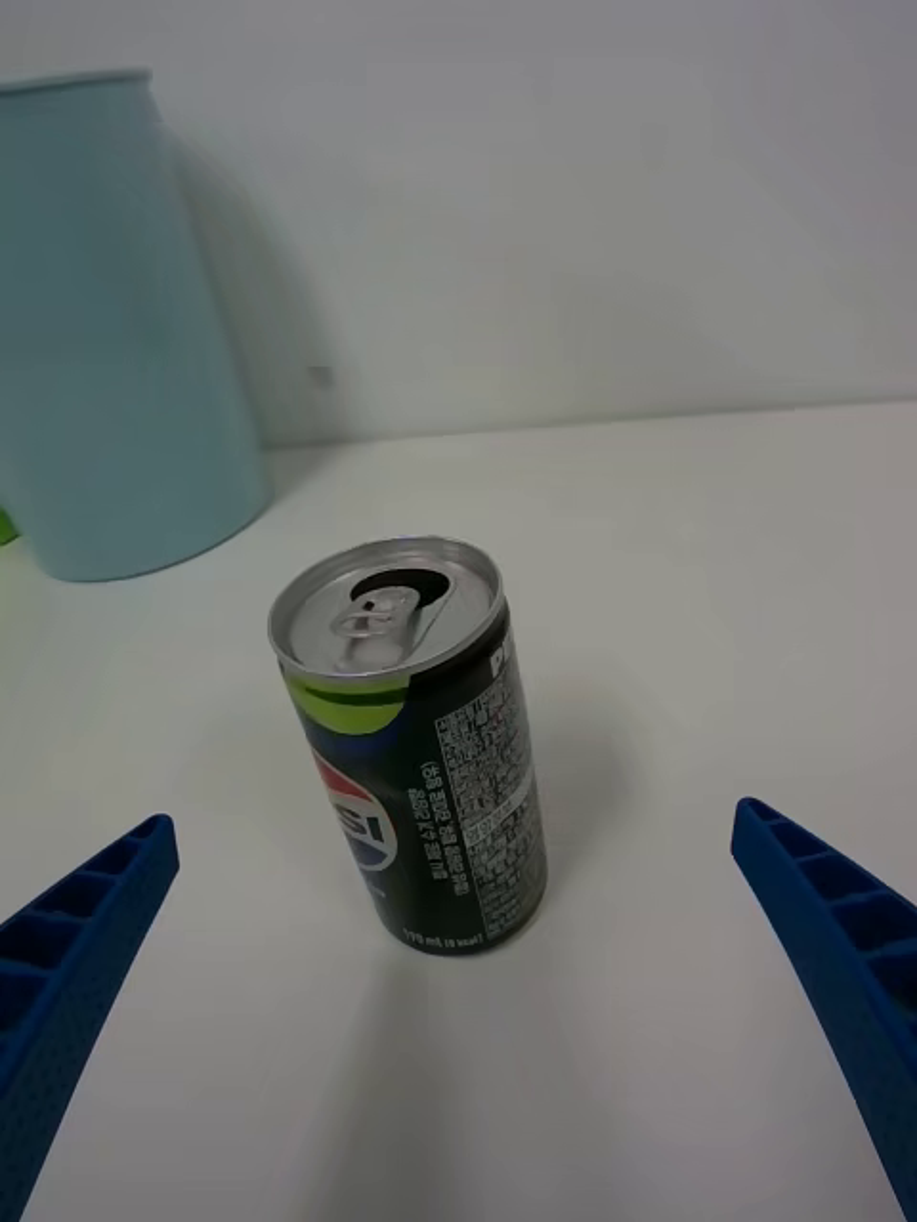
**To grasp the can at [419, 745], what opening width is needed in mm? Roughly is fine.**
50 millimeters

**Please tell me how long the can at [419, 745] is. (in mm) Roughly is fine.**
113 millimeters

